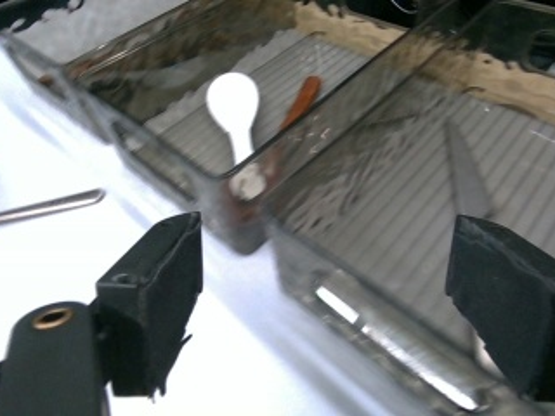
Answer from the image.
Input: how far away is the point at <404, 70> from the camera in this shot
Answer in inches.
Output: The point at <404, 70> sits about 10.9 in away.
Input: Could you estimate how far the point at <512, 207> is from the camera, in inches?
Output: 9.7 in from the camera.
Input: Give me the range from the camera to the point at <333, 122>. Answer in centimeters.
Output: Roughly 23.5 cm from the viewpoint.
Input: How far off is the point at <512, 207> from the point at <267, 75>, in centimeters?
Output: They're about 24.3 cm apart.
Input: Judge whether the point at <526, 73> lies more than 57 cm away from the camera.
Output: nope
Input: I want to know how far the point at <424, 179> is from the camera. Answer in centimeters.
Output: The point at <424, 179> sits about 26.6 cm away.
